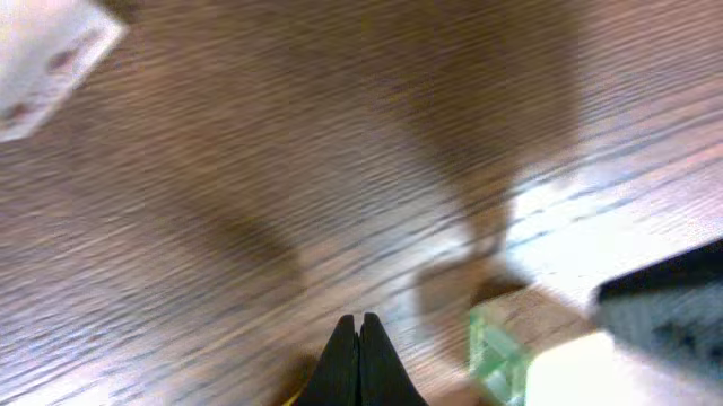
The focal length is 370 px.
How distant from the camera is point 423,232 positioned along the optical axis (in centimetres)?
11.7

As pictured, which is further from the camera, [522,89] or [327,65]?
[522,89]

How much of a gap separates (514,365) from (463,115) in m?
0.077

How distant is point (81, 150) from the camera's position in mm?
80

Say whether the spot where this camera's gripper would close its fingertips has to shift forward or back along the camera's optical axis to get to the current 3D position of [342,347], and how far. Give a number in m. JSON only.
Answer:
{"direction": "back", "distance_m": 0.021}

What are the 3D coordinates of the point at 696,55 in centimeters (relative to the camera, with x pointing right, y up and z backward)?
(12.9, 5.7, -14.0)

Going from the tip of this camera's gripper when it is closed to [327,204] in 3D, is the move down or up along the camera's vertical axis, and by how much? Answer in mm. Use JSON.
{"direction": "up", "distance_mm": 33}

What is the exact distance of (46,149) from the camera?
7.7cm

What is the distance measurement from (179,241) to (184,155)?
2.2 cm

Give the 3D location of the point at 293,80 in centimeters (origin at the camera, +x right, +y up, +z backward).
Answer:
(-1.7, 3.1, -9.1)

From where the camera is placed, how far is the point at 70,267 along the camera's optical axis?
8.5 cm

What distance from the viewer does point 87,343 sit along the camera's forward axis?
9.0cm

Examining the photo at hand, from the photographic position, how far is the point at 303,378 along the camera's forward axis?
11.5cm

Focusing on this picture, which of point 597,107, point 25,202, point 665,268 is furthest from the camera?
point 597,107

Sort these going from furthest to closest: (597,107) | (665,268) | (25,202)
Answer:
(597,107) → (665,268) → (25,202)

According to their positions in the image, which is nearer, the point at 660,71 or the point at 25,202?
the point at 25,202

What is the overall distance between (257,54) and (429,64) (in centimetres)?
4.7

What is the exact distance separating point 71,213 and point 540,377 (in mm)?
127

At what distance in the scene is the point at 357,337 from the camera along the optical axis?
80 millimetres

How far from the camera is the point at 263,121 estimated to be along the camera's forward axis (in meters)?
0.091

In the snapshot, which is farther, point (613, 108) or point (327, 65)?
point (613, 108)

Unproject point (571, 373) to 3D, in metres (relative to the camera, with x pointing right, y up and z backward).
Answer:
(0.061, -0.050, -0.107)

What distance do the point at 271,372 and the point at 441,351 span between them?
60 mm

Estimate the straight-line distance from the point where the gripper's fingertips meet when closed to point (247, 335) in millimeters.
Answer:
33

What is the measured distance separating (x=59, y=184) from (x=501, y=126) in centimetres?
11.8

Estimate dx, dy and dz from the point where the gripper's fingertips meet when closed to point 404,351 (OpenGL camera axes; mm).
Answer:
(16, -17, -31)

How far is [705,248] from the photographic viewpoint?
9.6 cm
